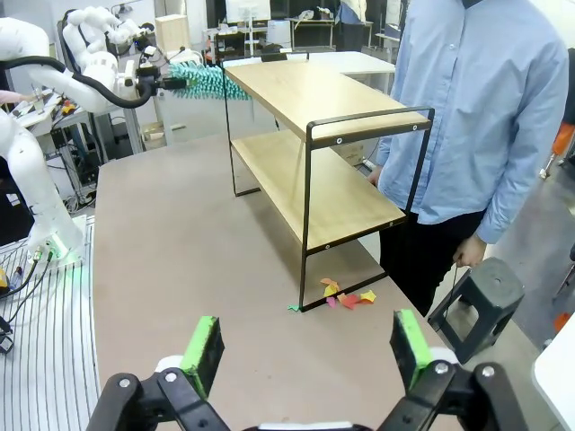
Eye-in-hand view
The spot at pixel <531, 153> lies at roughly 475 mm from the camera.
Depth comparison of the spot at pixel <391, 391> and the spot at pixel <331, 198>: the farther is the spot at pixel <331, 198>.
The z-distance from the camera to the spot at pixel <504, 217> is 577 mm.
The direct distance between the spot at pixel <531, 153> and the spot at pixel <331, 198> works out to 399 mm.
